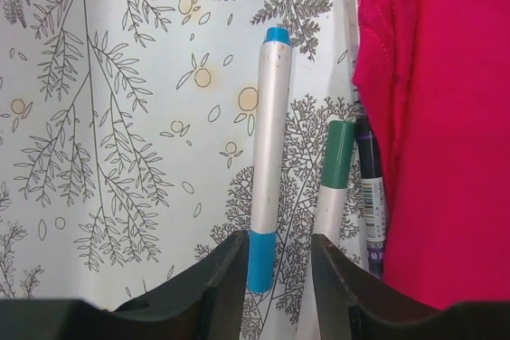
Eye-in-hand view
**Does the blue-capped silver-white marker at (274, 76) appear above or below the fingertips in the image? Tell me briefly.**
In the image, the blue-capped silver-white marker at (274, 76) is above the fingertips.

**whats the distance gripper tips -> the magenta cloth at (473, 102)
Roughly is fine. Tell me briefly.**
About 10 centimeters straight-line.

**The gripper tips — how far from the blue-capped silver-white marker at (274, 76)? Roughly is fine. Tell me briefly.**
Close to 7 centimeters.

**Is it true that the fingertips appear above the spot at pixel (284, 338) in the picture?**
Yes.

